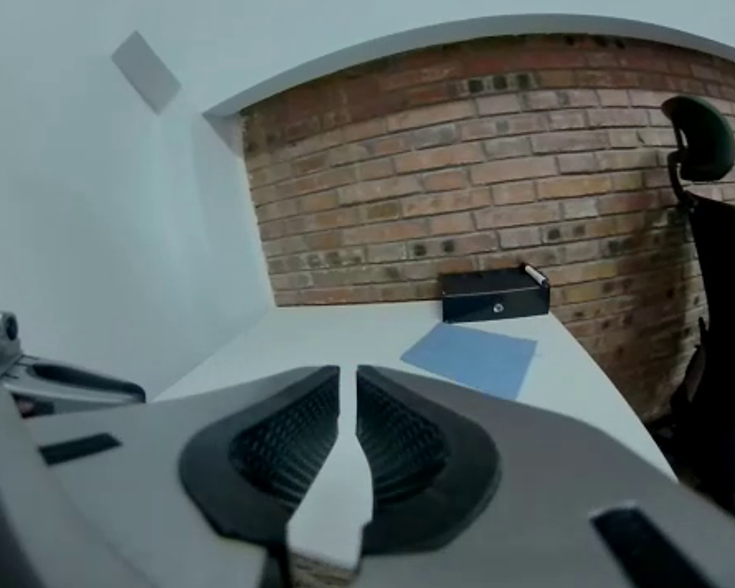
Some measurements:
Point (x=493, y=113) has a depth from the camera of 503 millimetres.
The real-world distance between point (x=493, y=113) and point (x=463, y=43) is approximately 213 millimetres.
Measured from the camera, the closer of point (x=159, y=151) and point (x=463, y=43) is point (x=463, y=43).
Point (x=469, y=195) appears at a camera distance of 594 millimetres.
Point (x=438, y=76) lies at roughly 494 millimetres from the camera.
